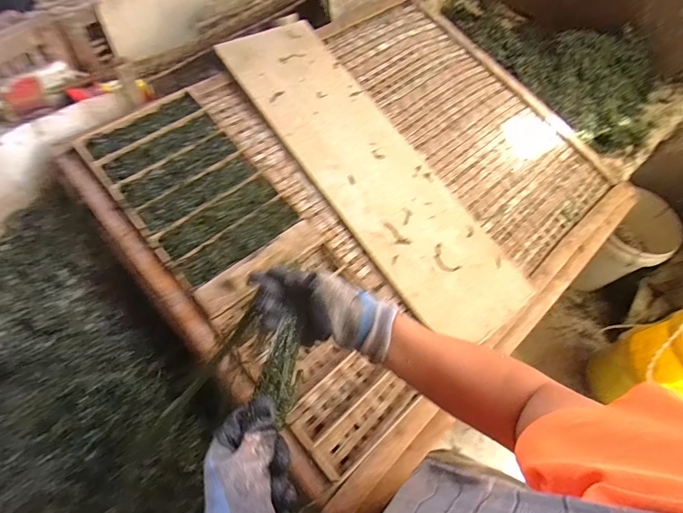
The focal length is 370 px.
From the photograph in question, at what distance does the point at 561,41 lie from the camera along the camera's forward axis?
40.81 inches

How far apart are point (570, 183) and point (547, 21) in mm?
779

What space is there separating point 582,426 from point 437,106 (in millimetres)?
782

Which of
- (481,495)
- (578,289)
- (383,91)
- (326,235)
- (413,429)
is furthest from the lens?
(578,289)

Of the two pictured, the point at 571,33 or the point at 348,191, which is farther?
the point at 571,33

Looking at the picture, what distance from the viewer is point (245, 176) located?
68.4 cm

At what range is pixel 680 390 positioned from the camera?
3.479ft

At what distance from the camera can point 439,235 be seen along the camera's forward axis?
0.727 meters

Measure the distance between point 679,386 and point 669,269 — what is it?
1.505ft

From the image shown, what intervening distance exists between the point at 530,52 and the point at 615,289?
3.129 feet

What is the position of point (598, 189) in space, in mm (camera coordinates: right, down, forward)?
(605, -157, 871)

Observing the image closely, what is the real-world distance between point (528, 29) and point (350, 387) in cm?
142.6

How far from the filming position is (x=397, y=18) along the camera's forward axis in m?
0.956

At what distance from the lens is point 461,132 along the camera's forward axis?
2.794 feet

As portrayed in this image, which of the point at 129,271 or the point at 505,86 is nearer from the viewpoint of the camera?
the point at 129,271

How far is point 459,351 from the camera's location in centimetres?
38.7

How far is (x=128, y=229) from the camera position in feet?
2.029

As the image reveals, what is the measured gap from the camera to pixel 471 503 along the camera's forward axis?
217 mm

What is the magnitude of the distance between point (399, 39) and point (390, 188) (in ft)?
1.449

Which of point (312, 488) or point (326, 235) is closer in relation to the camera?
point (312, 488)

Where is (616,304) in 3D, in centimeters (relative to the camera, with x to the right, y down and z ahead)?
(108.3, 18.9, 145.5)

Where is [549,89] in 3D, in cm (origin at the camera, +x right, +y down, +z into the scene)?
(57.3, -45.9, 102.0)

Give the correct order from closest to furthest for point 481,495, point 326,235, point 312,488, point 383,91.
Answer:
point 481,495 → point 312,488 → point 326,235 → point 383,91
